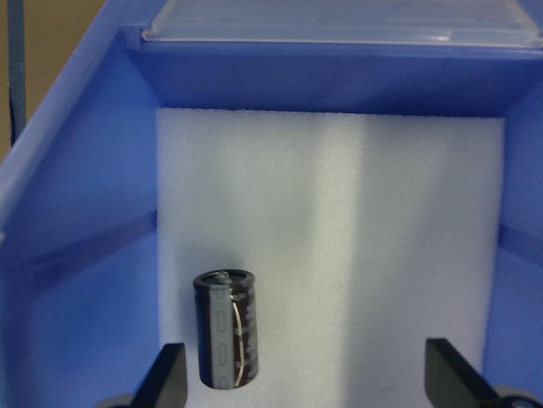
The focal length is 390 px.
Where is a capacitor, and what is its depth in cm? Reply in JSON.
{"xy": [225, 291], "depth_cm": 19.9}
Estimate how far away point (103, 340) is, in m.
0.168
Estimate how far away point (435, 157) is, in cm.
20.6
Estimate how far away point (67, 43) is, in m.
0.220
